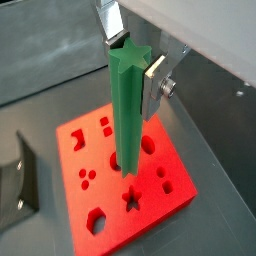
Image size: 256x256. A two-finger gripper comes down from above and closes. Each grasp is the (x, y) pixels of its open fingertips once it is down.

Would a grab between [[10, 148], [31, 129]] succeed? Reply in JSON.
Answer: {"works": false, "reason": "off_balance"}

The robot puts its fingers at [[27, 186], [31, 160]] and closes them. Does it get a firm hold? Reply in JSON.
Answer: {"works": false, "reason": "too_narrow"}

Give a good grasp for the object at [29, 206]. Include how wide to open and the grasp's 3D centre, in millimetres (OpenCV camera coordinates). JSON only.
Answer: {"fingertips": [[19, 174], [40, 172]], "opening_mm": 47, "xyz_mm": [-211, 75, 342]}

